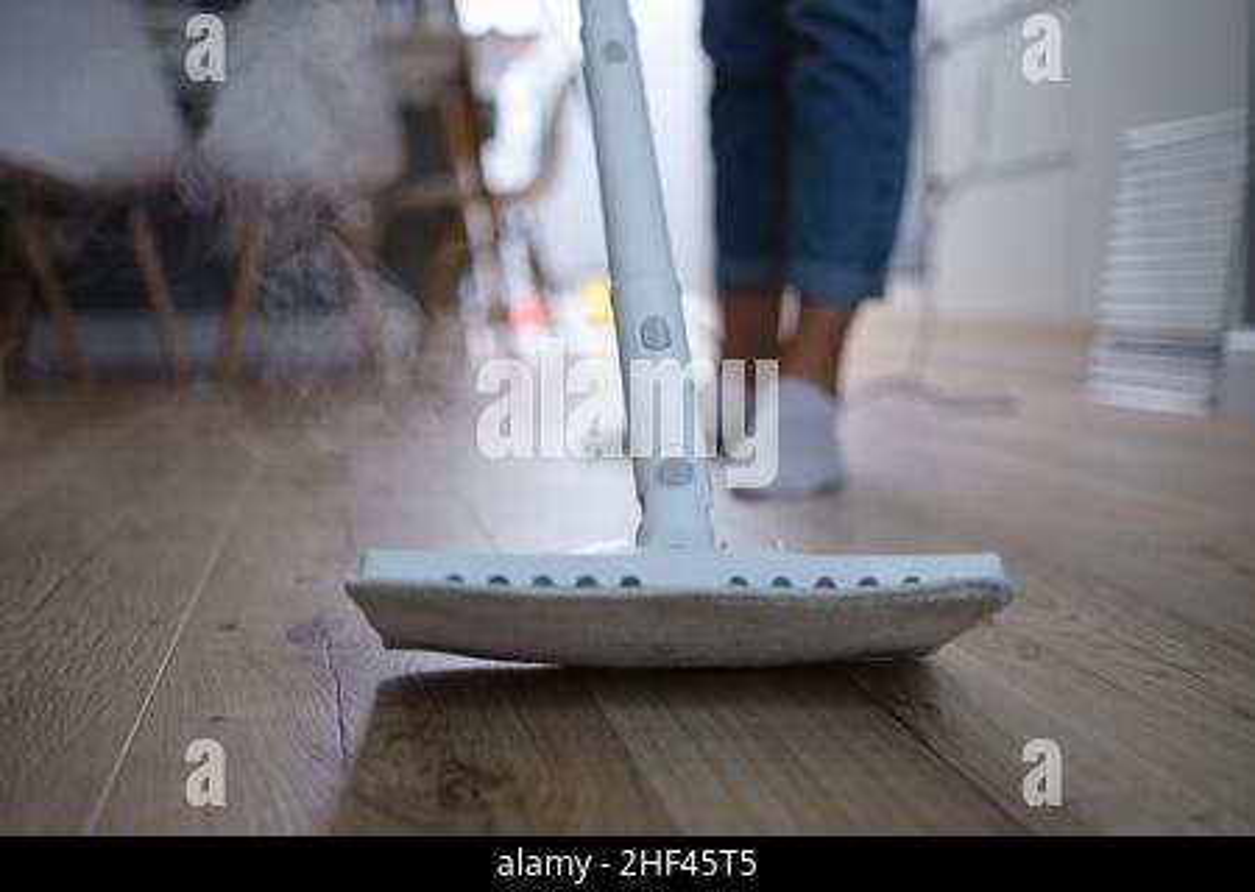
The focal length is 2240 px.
I'd like to know which is nearer the camera: the rolled-up jeans cuff at <835, 282> or the wooden chair leg at <157, 288>. rolled-up jeans cuff
